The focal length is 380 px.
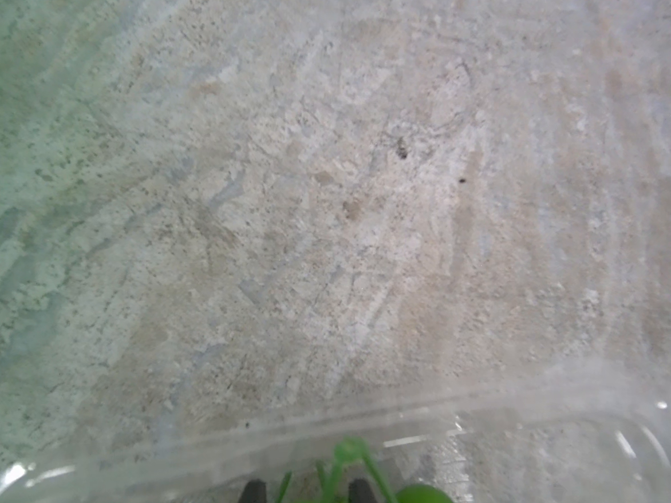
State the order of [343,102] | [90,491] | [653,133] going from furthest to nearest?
[653,133] → [343,102] → [90,491]

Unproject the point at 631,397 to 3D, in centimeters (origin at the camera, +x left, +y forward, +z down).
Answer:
(-10.2, 13.9, 4.8)

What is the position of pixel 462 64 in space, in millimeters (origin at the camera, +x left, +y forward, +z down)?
(-44, 145, -62)

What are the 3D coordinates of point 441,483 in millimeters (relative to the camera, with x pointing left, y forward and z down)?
(-33, 122, 70)

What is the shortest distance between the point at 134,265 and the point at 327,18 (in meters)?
0.101

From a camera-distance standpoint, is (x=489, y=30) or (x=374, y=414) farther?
(x=489, y=30)

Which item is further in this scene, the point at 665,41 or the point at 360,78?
the point at 665,41

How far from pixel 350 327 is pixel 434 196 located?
2.02 inches

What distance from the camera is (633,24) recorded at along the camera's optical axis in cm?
16.2

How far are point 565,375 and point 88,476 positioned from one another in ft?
0.509

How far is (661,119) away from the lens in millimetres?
158

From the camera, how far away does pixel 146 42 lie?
0.410 feet

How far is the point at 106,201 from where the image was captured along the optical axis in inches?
4.54

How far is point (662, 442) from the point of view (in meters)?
0.138

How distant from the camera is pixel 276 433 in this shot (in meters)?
0.115

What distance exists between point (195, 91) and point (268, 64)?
26 millimetres

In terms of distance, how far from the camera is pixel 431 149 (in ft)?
0.455

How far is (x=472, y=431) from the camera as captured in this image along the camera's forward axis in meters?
0.126

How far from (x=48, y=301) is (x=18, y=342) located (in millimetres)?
14

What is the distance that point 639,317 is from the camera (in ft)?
0.472

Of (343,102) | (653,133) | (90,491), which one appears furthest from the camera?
(653,133)

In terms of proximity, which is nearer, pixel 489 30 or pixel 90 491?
pixel 90 491

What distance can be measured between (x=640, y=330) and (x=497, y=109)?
0.089 m
